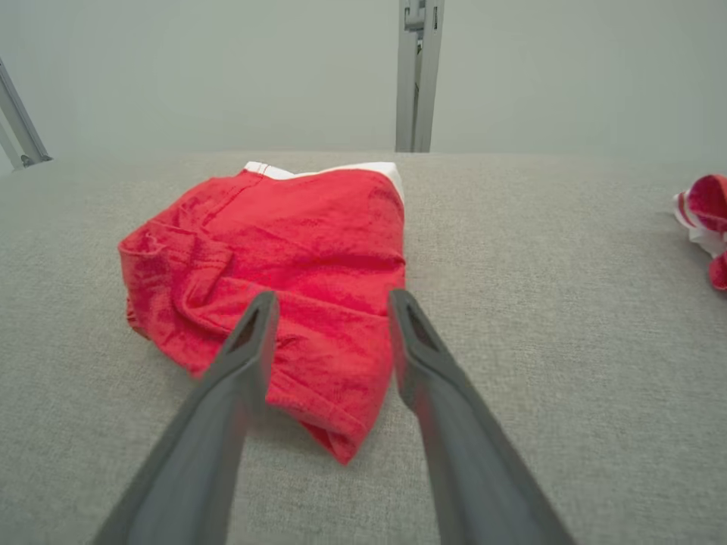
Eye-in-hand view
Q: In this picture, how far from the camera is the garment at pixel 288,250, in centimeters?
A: Approx. 21.4 cm.
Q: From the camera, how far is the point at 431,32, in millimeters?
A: Approx. 682 mm.
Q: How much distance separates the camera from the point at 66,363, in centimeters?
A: Approx. 21.4 cm.
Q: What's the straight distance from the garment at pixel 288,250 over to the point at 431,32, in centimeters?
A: Approx. 64.9 cm.
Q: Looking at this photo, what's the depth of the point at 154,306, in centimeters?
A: Approx. 16.7 cm.
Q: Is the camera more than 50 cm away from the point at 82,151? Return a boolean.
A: True
